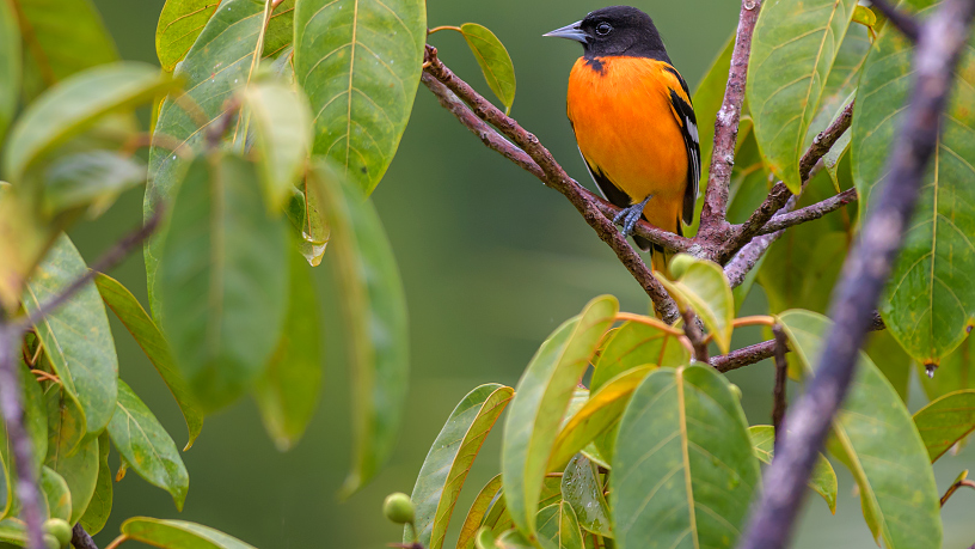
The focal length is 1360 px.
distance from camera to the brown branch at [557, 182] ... 55 centimetres
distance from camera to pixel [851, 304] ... 36 centimetres
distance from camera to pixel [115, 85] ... 38 centimetres
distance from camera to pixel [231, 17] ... 50 centimetres
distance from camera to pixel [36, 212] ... 38 centimetres
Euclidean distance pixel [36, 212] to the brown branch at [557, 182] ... 24 centimetres
